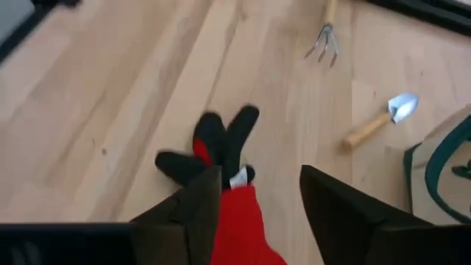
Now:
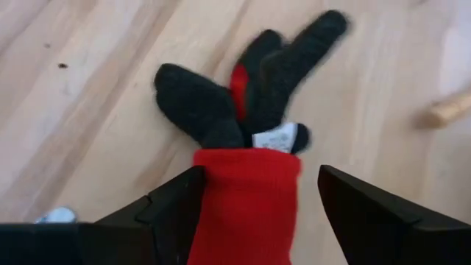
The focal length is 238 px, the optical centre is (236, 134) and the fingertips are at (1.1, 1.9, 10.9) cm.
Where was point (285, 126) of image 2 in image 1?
[241, 170]
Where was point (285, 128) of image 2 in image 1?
[242, 171]
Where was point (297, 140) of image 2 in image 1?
[248, 176]
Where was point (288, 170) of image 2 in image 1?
[249, 194]
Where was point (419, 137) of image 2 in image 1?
[344, 159]
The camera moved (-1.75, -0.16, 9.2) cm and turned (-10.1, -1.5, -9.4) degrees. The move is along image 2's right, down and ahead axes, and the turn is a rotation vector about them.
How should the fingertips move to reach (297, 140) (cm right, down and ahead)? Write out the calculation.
In image 1: (248, 176)
Lens distortion: small
Without the rotation = (248, 176) rotated by (10.1, 1.5, 9.4) degrees = (250, 136)
Parallax in x = 250 - 297 = -47 px
Pixels from centre = 250 - 236 = 14 px
Depth = (focal length × move right - pixels from centre × move ahead) / parallax = (238 × (-1.75) - 14 × 9.2) / (-47) = (-416.5 - 128.8) / (-47) = -545.3 / (-47) = 11.6 cm
Right of the camera = (x - centre x) × depth / focal length = (297 - 236) × 11.6 / 238 = 3.0 cm
Down from the camera = (y - centre y) × depth / focal length = (140 - 134) × 11.6 / 238 = 0.3 cm
From the fingertips = (right, down, depth) - fingertips = (3.0, 0.3, 11.6) - (1.1, 1.9, 10.9) = (1.9, -1.6, 0.7) cm
If I closed now, would that point be between the fingertips? maybe
